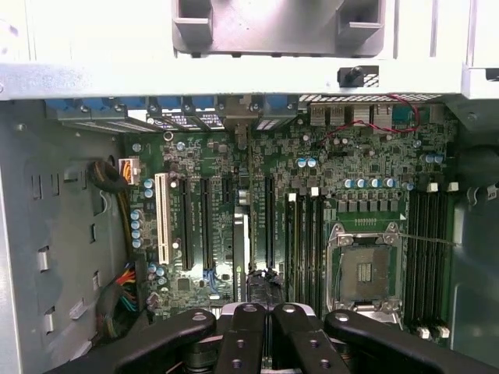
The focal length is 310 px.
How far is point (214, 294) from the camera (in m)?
0.309
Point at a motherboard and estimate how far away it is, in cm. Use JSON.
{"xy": [314, 209], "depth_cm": 30.0}
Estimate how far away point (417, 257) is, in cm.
30.8
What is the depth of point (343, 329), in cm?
9.5
